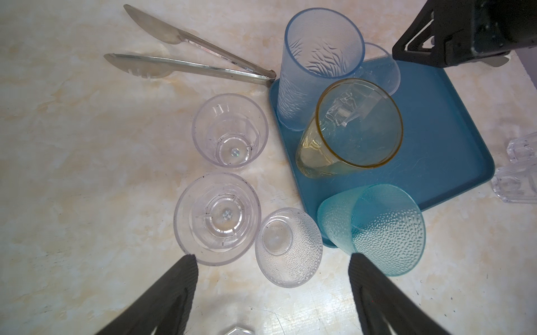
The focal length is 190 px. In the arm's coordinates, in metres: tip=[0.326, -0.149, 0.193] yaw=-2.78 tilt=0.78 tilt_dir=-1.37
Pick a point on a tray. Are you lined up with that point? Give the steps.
Tray: at (442, 162)
Spot straight below the gripper: (256, 244)
Error right in the picture ≈ 0.346 m
Error up in the picture ≈ 0.116 m
Picture right, in the arm's axes = (cos(yaw), sin(yaw)) = (cos(-2.78), sin(-2.78)) = (-0.935, -0.354)
Picture up, in the arm's axes = (-sin(yaw), cos(yaw)) = (0.354, -0.935)
Move = error right · picture right + error up · picture up = 0.346 · (-0.935, -0.354) + 0.116 · (0.354, -0.935) = (-0.282, -0.231) m
New position = tip + move = (0.326, -0.149) + (-0.282, -0.231) = (0.044, -0.380) m
Distance to move = √((-0.282)² + (-0.231)²) = 0.365 m
Lined up (within 0.02 m)? 0.365 ≥ 0.02, so no
